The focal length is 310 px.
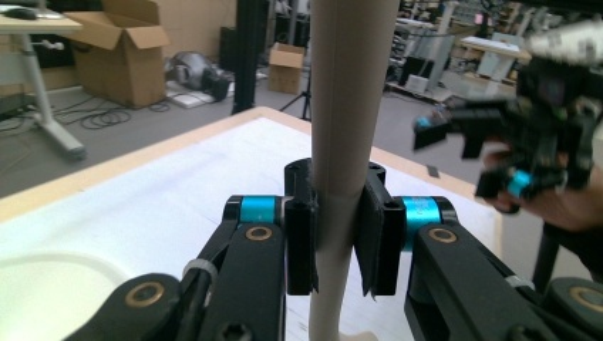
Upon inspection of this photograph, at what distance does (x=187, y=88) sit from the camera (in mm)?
2409

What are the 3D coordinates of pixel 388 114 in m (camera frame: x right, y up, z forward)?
(0.771, 0.495, 2.727)

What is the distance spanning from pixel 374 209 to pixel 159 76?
2.41 m

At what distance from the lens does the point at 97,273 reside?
297 millimetres

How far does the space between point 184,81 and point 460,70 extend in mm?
3935

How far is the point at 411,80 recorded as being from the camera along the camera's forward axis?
128.21 inches

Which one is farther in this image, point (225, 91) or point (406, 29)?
point (406, 29)

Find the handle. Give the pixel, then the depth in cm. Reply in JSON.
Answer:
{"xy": [349, 107], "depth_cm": 6.9}

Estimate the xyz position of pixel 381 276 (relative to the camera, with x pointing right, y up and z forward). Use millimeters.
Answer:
(20, -26, 76)

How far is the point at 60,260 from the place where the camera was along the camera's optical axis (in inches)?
11.86

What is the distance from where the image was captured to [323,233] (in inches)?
3.61

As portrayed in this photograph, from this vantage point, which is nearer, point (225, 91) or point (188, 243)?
point (188, 243)

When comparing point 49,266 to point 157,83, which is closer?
point 49,266

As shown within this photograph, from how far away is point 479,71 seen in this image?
173.52 inches

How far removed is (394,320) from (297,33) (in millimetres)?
3555

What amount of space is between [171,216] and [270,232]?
0.36 m

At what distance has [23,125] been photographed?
1.70m

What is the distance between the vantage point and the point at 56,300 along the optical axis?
269 millimetres
